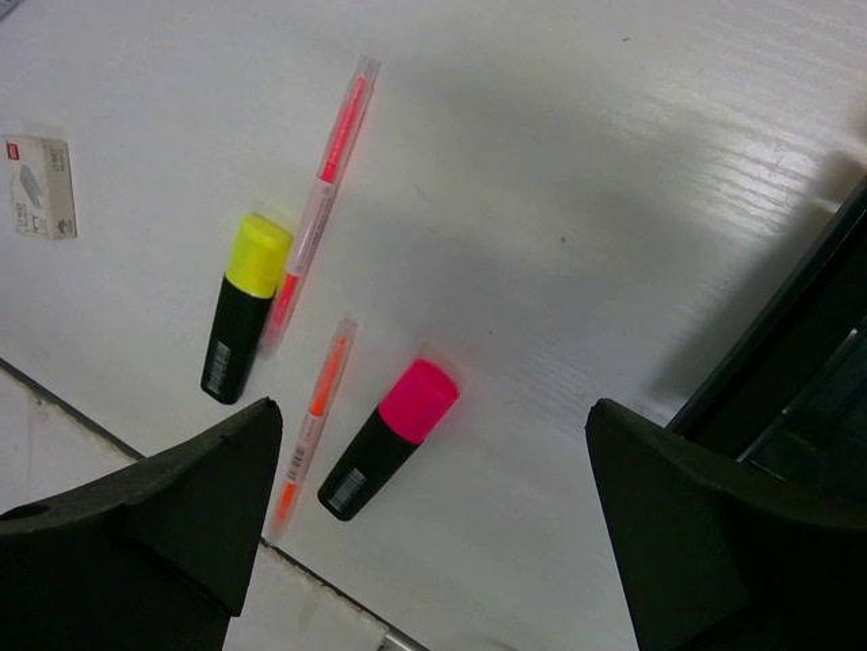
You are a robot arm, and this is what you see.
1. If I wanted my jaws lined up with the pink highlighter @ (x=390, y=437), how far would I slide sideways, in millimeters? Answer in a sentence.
The left-right offset of the pink highlighter @ (x=390, y=437) with respect to the end effector is 21 mm to the left.
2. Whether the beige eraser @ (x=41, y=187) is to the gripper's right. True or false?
False
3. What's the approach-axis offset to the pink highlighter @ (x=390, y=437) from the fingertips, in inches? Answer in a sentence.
Projected onto the approach axis, the distance from the fingertips to the pink highlighter @ (x=390, y=437) comes to 1.8 in.
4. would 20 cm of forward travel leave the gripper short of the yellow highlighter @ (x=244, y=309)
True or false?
False
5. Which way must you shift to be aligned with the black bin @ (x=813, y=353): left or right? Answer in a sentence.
To reach the black bin @ (x=813, y=353), the hand has to go right.
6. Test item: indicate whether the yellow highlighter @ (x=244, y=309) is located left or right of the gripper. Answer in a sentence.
From the hand's current position, the yellow highlighter @ (x=244, y=309) is to the left.
